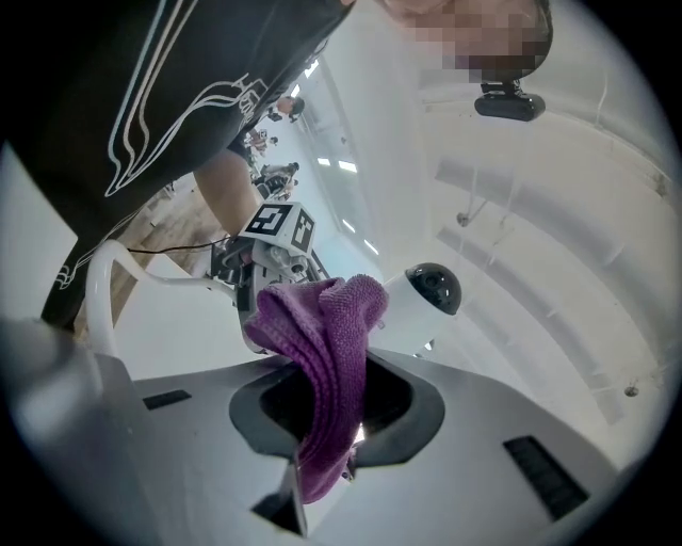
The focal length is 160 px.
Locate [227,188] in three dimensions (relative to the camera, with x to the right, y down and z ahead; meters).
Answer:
(-0.191, -0.139, 0.223)

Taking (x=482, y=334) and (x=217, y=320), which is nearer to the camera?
(x=217, y=320)

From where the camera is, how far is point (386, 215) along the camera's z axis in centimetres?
313.5

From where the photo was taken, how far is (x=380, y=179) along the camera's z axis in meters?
2.545

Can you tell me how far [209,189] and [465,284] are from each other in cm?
504.4

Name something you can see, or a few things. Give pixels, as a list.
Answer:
- soft cloth [325,342]

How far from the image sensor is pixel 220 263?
0.661 feet

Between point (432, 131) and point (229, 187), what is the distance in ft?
11.562

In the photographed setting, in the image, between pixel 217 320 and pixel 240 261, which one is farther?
pixel 217 320

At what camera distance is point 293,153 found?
6.131 m

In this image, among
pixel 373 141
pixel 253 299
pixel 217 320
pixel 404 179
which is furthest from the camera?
pixel 404 179

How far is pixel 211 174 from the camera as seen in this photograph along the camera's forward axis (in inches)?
7.98

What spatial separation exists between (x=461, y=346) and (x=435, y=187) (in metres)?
5.144

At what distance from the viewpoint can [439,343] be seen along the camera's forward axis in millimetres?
5642

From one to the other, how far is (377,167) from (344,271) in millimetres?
5370

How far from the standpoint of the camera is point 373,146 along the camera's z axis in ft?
6.931

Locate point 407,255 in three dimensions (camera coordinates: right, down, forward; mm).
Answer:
(1880, -393, 4220)

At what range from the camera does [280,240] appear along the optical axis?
182mm
